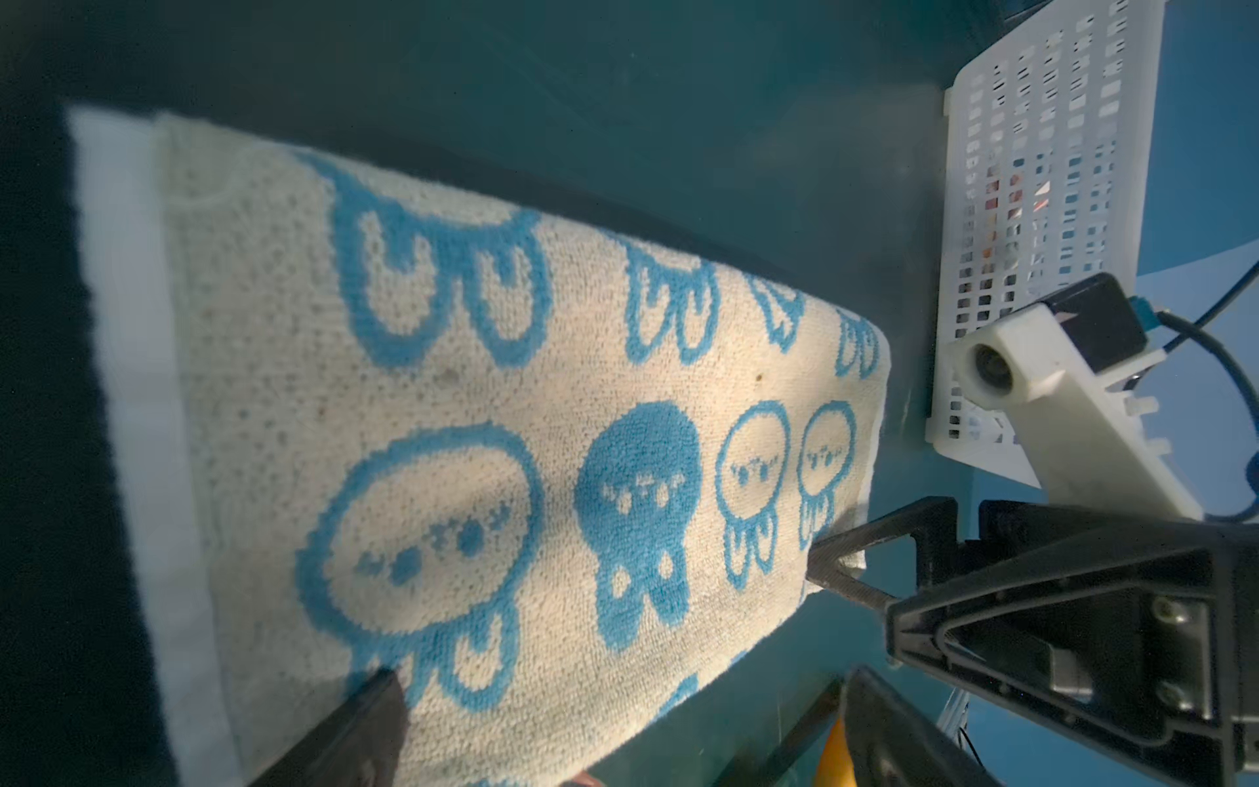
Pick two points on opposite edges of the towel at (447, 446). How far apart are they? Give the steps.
True size ≈ 27.2 cm
Edges: (113, 448), (876, 445)
Apparent size = √((876 - 113)² + (448 - 445)²) = 763 px
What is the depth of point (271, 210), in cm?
7.2
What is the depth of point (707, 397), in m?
0.145
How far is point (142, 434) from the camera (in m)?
0.065
